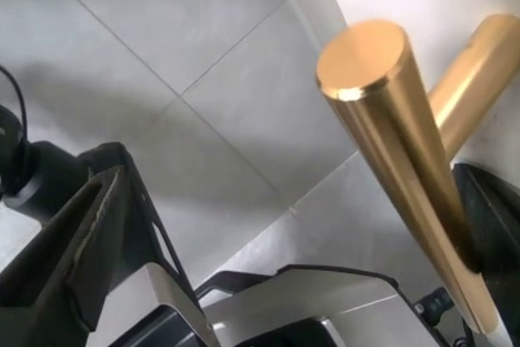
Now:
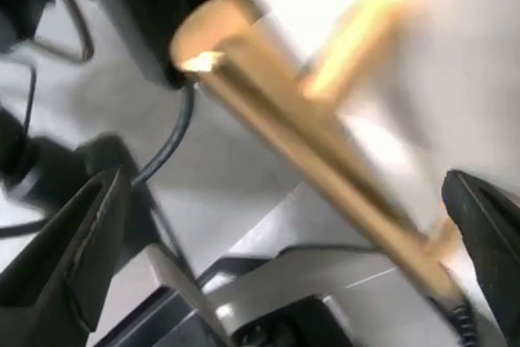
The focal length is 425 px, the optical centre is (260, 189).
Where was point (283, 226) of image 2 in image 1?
[282, 242]
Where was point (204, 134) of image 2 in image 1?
[208, 146]
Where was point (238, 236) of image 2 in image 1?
[235, 251]
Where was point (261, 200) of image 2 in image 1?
[261, 214]
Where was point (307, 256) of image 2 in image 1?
[307, 275]
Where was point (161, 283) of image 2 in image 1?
[160, 302]
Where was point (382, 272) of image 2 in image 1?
[385, 298]
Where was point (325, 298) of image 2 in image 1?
[324, 322]
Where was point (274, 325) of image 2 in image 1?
[268, 346]
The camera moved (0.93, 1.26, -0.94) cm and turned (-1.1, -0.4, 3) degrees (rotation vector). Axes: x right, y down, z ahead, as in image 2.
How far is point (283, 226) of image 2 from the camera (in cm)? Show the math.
Same point in image 1: (282, 242)
Lens distortion: small
Corrected for the turn = (282, 242) rotated by (1.1, 0.4, -3) degrees = (287, 232)
Parallax in y = 232 - 226 = 6 px, too small to triangulate
Depth by eye ~ 96.5 cm
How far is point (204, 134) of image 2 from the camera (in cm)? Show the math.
Same point in image 1: (208, 146)
Lens distortion: small
Corrected for the turn = (208, 146) rotated by (1.1, 0.4, -3) degrees = (209, 140)
Parallax in y = 140 - 134 = 6 px, too small to triangulate
Depth by eye ~ 76.7 cm
